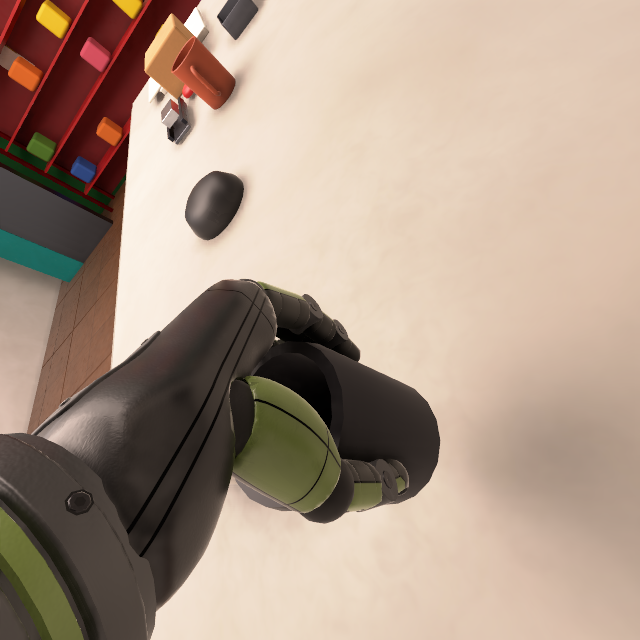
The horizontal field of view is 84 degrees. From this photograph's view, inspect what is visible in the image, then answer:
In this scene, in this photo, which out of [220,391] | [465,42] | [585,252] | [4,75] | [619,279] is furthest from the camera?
[4,75]

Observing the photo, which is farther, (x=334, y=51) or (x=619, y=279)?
(x=334, y=51)

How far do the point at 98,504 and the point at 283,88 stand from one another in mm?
875

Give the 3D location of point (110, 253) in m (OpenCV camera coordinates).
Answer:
(-2.397, -0.761, 4.033)

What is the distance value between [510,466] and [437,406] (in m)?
0.072

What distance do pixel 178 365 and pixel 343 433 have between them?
0.080 metres

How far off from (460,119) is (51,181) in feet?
18.791

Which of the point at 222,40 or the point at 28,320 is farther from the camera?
the point at 28,320

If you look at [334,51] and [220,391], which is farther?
[334,51]

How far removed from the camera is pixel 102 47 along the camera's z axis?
356.9 centimetres

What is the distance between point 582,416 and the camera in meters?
0.251

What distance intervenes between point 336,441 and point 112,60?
15.874 ft

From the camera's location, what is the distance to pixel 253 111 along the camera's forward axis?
2.681 feet

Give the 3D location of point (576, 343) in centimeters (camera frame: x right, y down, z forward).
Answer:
(19.5, 1.8, 26.8)

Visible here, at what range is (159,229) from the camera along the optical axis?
0.945m

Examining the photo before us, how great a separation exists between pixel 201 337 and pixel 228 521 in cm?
41.4

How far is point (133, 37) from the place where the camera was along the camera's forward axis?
3761mm

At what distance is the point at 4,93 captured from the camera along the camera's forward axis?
3779 millimetres

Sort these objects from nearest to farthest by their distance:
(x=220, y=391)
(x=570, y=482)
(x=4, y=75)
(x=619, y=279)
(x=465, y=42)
(x=220, y=391), (x=570, y=482), (x=619, y=279), (x=465, y=42), (x=4, y=75)

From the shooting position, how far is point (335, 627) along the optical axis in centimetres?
30.8

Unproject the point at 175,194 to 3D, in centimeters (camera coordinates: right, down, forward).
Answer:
(-39.4, -34.2, 96.0)

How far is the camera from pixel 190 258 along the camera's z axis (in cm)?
75.8

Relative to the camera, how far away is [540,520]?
24.6 centimetres
